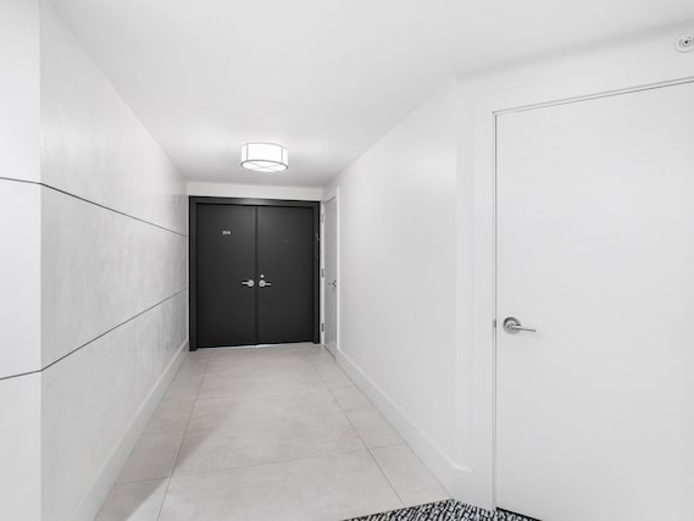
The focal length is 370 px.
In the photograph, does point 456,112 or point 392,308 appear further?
point 392,308

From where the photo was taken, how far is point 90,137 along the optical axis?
6.18ft

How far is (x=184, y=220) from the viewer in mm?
4859

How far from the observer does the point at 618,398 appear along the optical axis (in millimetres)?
1683

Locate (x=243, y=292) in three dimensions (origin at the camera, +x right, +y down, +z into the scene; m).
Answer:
(-1.51, 0.46, 5.37)

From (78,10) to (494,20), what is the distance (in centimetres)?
172

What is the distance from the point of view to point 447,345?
2.15 meters

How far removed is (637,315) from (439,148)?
51.6 inches

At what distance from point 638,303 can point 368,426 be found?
78.0 inches

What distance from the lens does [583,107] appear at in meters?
1.75

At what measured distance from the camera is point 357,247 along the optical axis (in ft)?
12.6

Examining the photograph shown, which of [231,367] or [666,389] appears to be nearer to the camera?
[666,389]

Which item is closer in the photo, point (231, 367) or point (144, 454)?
point (144, 454)

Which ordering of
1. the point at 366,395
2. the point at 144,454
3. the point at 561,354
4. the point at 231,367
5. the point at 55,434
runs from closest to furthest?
the point at 55,434, the point at 561,354, the point at 144,454, the point at 366,395, the point at 231,367

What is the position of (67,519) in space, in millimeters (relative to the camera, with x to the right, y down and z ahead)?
(-1189, 1100, 1574)

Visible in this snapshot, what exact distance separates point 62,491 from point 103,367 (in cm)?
61

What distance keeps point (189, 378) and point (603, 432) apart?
144 inches

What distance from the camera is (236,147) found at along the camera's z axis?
133 inches

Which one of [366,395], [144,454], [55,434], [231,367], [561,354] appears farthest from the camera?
[231,367]

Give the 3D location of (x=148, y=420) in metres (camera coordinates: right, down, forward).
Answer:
(-1.55, 1.25, 2.88)

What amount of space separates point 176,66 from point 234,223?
3.48 m

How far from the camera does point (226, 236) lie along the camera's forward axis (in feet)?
17.4

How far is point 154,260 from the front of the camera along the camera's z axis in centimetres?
321
